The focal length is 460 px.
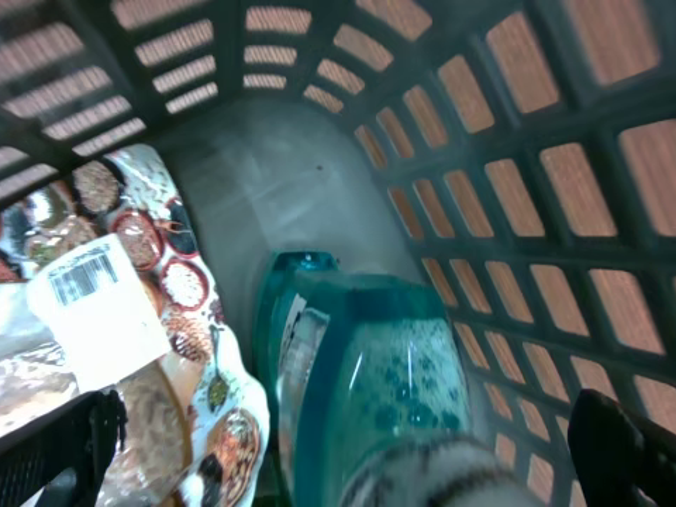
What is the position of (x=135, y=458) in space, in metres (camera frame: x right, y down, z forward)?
(-0.078, 0.079, 0.175)

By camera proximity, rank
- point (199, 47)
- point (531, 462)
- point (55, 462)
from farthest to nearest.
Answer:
point (531, 462) → point (199, 47) → point (55, 462)

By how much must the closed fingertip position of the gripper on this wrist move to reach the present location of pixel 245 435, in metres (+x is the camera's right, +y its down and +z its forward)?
(-0.039, 0.042, 0.095)

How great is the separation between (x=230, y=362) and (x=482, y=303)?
106 millimetres

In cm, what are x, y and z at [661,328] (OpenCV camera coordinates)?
(8.2, 1.9, 11.4)

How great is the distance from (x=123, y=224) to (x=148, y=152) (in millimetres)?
29

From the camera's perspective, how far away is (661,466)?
0.067 metres

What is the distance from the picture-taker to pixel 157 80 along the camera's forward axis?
0.493ft

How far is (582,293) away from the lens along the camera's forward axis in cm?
13.3

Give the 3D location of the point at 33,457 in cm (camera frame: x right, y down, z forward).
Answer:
(-4.9, 3.2, 7.2)

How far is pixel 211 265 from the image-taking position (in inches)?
8.29

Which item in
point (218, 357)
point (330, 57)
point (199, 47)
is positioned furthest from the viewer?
point (218, 357)

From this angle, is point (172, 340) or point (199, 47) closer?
point (199, 47)

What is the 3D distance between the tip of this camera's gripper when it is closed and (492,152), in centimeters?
8.7

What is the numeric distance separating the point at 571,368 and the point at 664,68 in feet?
0.355

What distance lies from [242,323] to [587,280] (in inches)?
5.72

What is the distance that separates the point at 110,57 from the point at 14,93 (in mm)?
26

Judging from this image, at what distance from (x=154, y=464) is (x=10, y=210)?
0.365 ft

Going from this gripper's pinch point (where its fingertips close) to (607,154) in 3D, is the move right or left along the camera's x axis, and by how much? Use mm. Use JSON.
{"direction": "right", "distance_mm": 60}

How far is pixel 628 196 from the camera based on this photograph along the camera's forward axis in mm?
102

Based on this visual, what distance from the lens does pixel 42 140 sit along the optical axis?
147 mm

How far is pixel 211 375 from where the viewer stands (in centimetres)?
18.6

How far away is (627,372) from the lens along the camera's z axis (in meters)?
0.134

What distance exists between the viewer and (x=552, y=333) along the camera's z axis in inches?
6.17

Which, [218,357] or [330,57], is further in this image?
[218,357]

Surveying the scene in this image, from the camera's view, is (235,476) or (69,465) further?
(235,476)

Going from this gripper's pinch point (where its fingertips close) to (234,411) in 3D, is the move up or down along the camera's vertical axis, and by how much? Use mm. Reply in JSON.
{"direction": "down", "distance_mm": 32}
